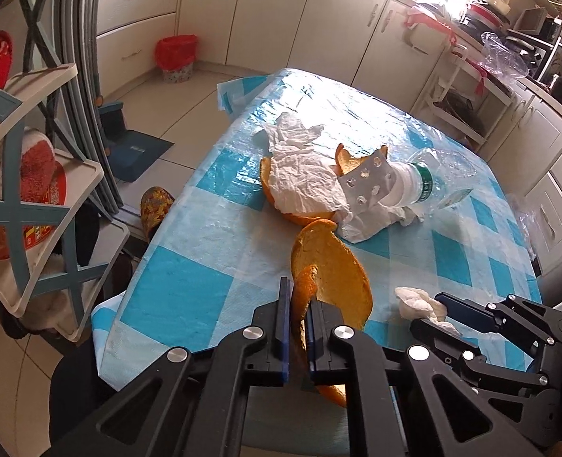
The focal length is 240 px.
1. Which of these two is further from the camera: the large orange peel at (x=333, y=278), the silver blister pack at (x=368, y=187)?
The silver blister pack.
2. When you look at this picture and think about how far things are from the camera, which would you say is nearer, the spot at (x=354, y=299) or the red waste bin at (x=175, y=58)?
The spot at (x=354, y=299).
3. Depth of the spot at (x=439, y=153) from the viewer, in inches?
8.0 in.
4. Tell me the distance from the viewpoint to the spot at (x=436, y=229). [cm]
22.0 cm.
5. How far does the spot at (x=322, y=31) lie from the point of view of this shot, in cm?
90.5 cm.
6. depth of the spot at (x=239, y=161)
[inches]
8.1 in.
